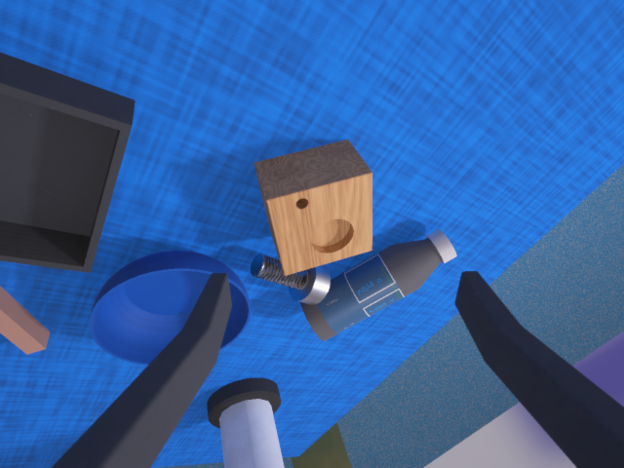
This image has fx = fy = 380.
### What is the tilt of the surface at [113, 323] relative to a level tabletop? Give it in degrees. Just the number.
62

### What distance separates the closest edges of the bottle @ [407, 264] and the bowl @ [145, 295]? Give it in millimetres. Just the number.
55

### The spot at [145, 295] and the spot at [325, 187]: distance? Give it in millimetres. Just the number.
184

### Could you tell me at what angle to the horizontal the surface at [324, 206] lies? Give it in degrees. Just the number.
0

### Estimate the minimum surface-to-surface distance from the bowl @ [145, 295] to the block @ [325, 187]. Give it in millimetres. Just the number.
34

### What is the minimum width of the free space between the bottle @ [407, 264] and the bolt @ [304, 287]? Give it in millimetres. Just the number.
5

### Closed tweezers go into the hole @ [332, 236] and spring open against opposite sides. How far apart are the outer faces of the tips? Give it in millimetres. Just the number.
32

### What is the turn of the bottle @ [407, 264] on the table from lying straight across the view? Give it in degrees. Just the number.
27

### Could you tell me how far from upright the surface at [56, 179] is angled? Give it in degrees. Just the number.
90

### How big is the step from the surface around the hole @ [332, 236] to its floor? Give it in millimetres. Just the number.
8

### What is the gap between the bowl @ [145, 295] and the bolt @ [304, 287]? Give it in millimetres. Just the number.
10

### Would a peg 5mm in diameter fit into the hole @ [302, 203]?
yes

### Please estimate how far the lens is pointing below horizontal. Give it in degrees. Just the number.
45

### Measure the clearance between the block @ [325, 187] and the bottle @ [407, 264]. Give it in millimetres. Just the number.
48

